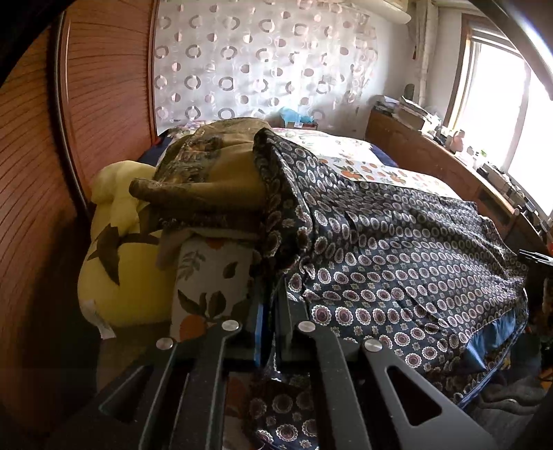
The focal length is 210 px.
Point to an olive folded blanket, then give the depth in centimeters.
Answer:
[221,183], 18.4 centimeters

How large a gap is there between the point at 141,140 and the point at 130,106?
197mm

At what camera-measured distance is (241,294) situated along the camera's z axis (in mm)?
167

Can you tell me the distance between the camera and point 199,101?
158.9 centimetres

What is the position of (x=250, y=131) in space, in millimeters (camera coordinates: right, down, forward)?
(-33, -167, 320)

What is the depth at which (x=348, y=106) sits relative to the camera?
1.79 m

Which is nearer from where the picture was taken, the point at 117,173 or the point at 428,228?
the point at 428,228

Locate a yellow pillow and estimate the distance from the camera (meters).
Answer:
(118,263), 0.252 meters

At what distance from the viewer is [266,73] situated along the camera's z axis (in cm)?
151.2

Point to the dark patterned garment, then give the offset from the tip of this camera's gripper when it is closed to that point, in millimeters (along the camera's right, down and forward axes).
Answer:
[397,249], offset (147, -16, 85)

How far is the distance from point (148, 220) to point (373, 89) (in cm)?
241.2

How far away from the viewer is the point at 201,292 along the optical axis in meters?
0.16

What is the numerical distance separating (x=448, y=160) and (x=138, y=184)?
5.934 ft

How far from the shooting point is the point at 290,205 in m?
0.15

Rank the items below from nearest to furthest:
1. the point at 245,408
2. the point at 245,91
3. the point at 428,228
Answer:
the point at 245,408
the point at 428,228
the point at 245,91

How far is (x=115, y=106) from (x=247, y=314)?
864 mm

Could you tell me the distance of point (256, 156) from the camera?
213mm

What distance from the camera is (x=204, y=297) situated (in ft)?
0.53

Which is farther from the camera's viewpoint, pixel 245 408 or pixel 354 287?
pixel 354 287

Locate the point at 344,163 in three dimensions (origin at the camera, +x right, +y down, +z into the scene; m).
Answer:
(0.143, -0.137, 0.384)
